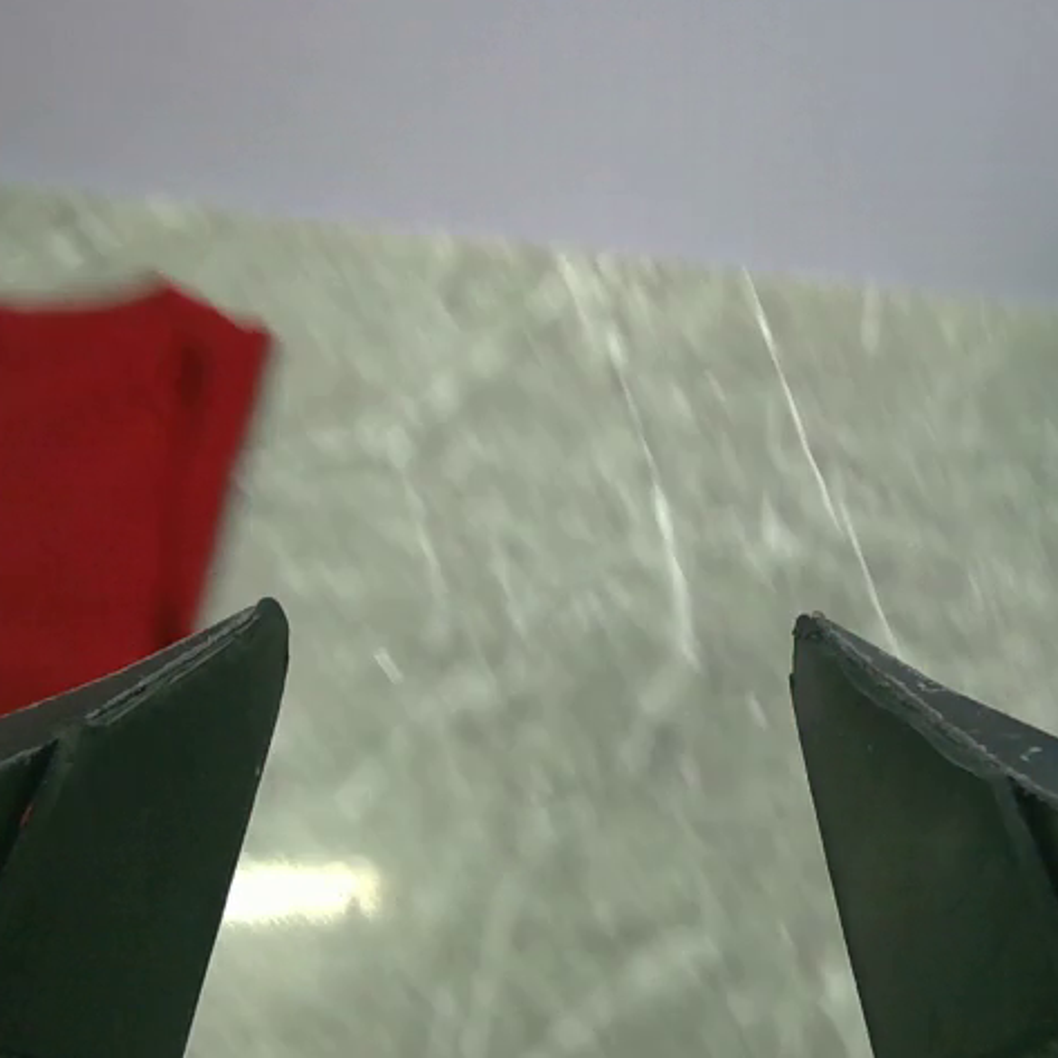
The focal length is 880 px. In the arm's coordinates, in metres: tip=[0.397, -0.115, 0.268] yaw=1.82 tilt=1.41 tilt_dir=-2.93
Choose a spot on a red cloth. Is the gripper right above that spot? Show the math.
Red cloth: pixel (50, 448)
Where the gripper would land: (429, 865)
Offset right in the image: about -0.190 m
Offset up in the image: about 0.169 m
Image right, in the arm's axes = (cos(yaw), sin(yaw)) = (cos(1.82), sin(1.82)) = (-0.247, 0.969)
Image up, in the arm's axes = (-sin(yaw), cos(yaw)) = (-0.969, -0.247)
Move = offset right * image right + offset up * image up = -0.190 * (-0.247, 0.969) + 0.169 * (-0.969, -0.247) = (-0.117, -0.226) m
New position = tip + move = (0.397, -0.115) + (-0.117, -0.226) = (0.280, -0.341) m
Length of the move = sqrt((-0.117)^2 + (-0.226)^2) = 0.254 m
Lined up (within 0.02 m)? 0.254 >= 0.02, so no
